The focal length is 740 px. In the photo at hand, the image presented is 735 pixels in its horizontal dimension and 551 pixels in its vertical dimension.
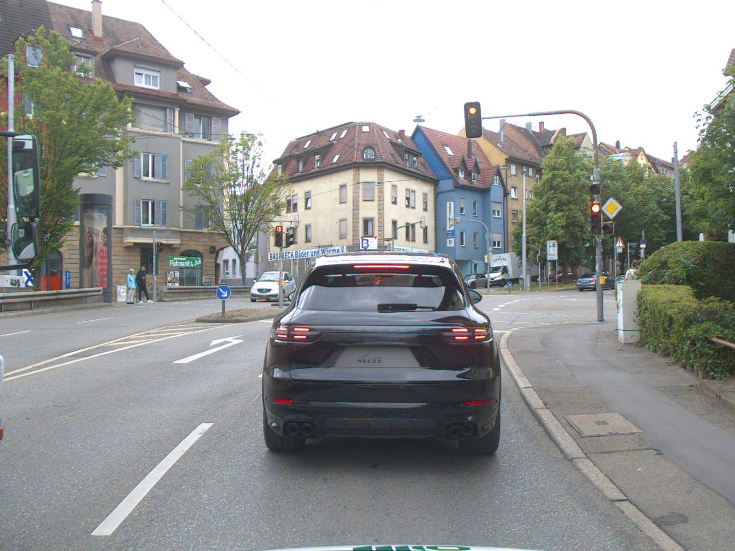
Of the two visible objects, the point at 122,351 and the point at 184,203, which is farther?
the point at 184,203

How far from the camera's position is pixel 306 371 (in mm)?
5599

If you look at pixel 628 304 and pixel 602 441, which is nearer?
pixel 602 441

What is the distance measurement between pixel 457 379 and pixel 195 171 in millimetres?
48182

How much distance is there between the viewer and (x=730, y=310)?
353 inches

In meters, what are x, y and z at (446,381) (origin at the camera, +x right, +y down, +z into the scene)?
(0.59, 0.76, 5.54)

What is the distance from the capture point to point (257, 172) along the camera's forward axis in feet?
173

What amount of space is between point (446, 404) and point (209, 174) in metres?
50.2

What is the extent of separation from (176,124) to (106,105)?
27.3m

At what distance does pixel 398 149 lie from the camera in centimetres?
7351

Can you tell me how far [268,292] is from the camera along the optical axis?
3978 centimetres

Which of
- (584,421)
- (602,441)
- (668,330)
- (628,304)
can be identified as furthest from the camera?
(628,304)

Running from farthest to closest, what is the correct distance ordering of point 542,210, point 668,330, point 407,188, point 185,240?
1. point 407,188
2. point 542,210
3. point 185,240
4. point 668,330

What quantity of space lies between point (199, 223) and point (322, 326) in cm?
4706

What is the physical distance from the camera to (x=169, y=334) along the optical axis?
55.3 ft

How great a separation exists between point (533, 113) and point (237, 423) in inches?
644

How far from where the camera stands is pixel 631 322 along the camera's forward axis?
42.3ft

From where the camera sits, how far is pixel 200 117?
57318mm

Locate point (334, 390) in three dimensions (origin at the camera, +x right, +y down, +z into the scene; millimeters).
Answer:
(-243, 813, 5499)

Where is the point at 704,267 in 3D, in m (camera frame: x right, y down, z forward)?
(7.21, -0.16, 15.81)

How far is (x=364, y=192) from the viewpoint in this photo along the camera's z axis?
6915cm

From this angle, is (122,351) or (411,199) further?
(411,199)

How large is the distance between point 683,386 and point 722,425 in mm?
1894
